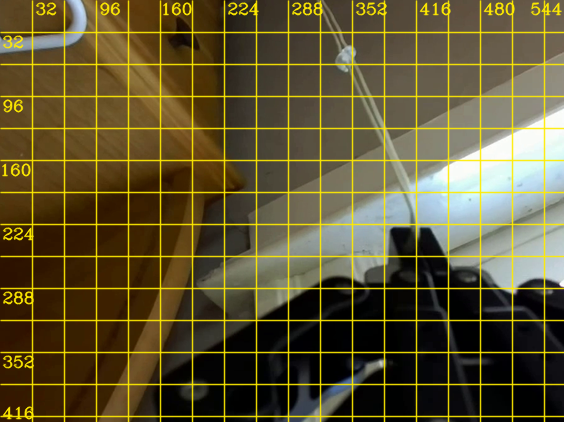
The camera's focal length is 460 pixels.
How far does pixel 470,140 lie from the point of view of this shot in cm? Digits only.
30.3
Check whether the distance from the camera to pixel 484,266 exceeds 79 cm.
no
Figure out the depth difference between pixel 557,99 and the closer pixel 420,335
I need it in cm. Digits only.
19.4
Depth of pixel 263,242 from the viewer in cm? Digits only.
35.3
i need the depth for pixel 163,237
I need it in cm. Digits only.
32.1
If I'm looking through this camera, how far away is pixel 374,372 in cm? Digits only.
9.3
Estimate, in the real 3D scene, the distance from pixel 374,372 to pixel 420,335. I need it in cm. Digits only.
1.2
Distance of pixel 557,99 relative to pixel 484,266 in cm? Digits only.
12.9
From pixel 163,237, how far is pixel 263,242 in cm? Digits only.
7.4
